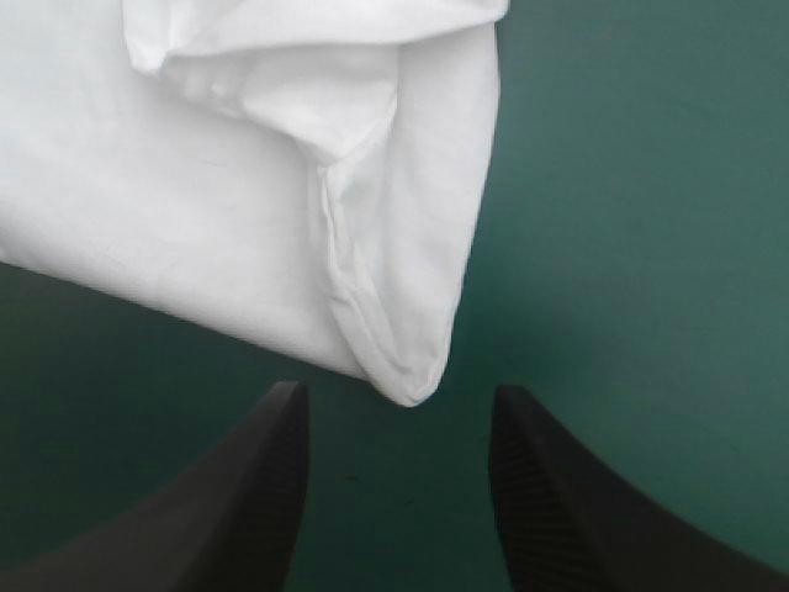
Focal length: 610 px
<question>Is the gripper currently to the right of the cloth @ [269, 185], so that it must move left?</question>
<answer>yes</answer>
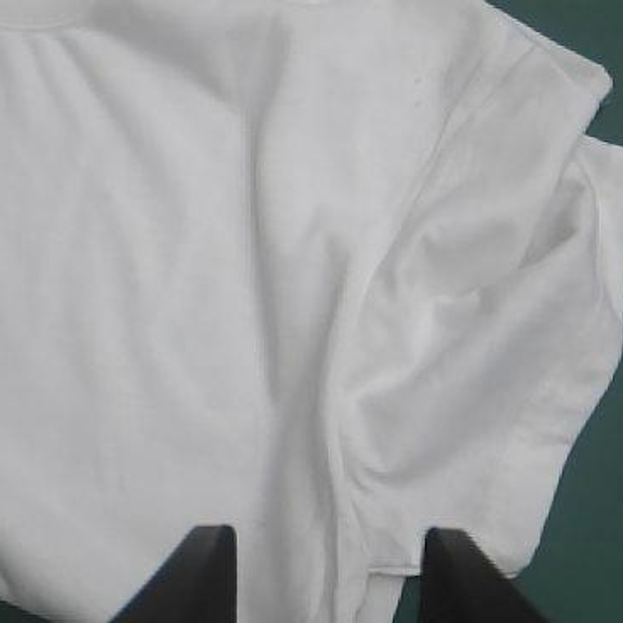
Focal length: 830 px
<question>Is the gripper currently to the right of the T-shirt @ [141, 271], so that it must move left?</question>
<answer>yes</answer>
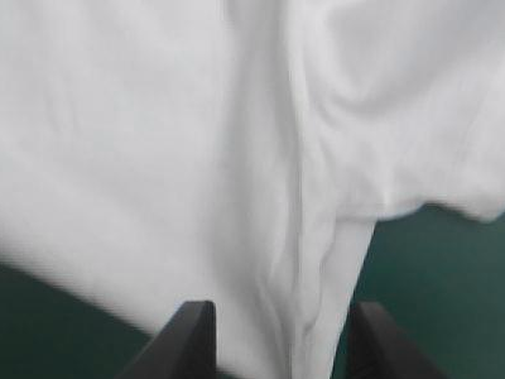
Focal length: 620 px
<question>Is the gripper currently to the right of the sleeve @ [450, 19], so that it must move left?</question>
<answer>no</answer>
